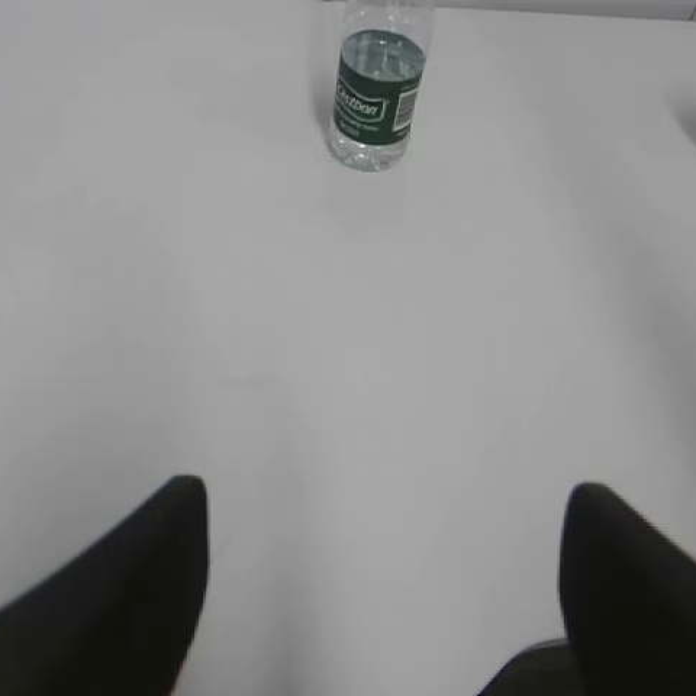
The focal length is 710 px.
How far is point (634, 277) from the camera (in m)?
0.491
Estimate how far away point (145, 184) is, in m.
0.481
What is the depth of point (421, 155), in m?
0.542
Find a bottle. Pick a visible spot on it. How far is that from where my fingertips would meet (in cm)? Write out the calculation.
Where the fingertips would meet: pixel (393, 511), depth ≈ 12.0 cm
Bottle: pixel (387, 32), depth ≈ 44.3 cm
Forward = object depth − fingertip depth = 44.3 − 12.0 = 32.3 cm
Right of the fingertips ≈ 0.3 cm
Down from the fingertips ≈ -21.2 cm
Straight-line distance = √(forward² + right² + down²) = √(32.3² + 0.3² + (-21.2)²) = 38.6 cm
